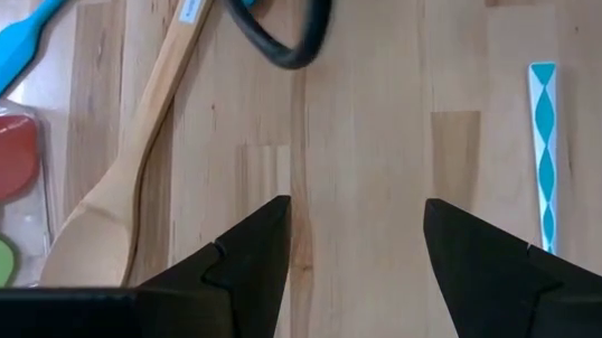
To center the gripper on the wooden spoon at (88, 262), go left or right?

Left

Distance and direction, both horizontal and vertical, from the gripper's aim to the blue silicone spatula at (9, 53)?

26.0 centimetres left and 3.5 centimetres up

Find the left/right offset of the teal-and-white patterned handle relative to the tips of the gripper.

12.4 centimetres right

